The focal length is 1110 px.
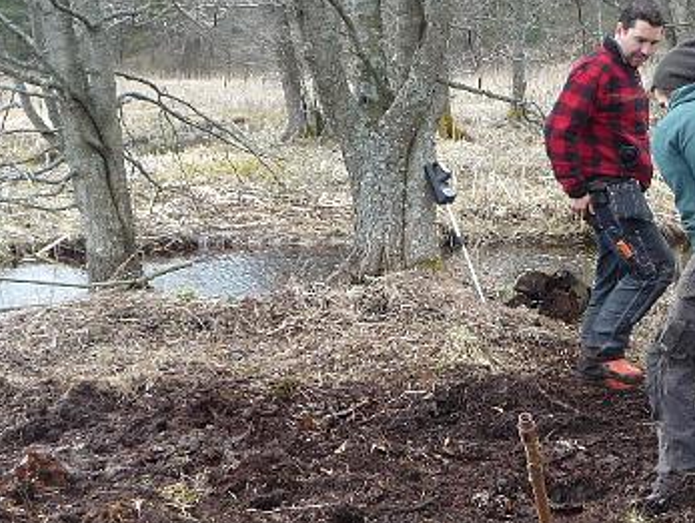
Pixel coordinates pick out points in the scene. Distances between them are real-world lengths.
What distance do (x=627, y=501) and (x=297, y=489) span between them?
1.47 meters

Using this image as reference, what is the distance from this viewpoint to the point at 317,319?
7824mm

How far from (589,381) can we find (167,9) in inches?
175

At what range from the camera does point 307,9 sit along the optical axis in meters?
7.98

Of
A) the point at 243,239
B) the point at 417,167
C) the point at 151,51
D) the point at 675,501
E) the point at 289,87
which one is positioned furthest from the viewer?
the point at 151,51

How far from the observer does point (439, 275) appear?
8.54 metres

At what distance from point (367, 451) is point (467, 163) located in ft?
36.4

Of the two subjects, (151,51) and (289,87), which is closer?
(289,87)

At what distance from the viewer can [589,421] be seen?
578cm

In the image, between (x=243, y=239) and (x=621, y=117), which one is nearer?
(x=621, y=117)

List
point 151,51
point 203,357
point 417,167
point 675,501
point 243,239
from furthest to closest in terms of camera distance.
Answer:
1. point 151,51
2. point 243,239
3. point 417,167
4. point 203,357
5. point 675,501

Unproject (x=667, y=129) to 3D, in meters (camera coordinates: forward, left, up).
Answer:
(4.60, -1.33, 0.55)

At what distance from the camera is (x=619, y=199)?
256 inches

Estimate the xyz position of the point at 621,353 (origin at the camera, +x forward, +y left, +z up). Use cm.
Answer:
(652, -164, -54)

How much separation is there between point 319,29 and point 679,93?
3.90m

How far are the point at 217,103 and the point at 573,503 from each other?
20.9m

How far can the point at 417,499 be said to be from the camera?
478cm

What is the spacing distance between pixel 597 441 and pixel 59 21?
17.7ft

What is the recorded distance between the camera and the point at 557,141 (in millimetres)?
6523

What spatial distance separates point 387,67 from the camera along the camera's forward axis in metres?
8.65

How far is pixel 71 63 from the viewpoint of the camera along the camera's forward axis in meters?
8.86

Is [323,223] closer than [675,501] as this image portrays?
No

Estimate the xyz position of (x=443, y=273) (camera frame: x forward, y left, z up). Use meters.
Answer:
(8.68, -0.75, -0.10)
